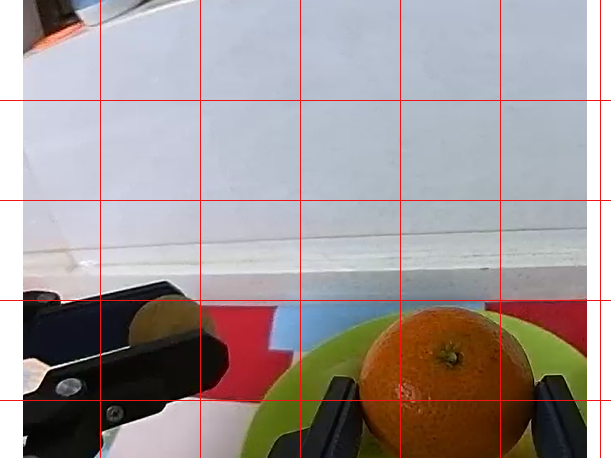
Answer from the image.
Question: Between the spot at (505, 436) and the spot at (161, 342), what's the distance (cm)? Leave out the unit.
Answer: 9.2

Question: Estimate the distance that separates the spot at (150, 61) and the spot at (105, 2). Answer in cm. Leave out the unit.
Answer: 6.5

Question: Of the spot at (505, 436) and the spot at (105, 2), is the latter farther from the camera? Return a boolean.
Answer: True

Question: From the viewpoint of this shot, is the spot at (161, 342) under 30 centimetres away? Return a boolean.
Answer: True

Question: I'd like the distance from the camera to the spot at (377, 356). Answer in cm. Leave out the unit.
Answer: 11.1

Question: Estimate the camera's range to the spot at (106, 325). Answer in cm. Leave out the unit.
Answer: 15.6

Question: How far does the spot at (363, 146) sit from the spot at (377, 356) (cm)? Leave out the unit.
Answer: 22.7

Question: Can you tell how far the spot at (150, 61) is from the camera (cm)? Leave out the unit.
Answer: 33.2

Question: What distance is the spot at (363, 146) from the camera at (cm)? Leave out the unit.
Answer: 32.3

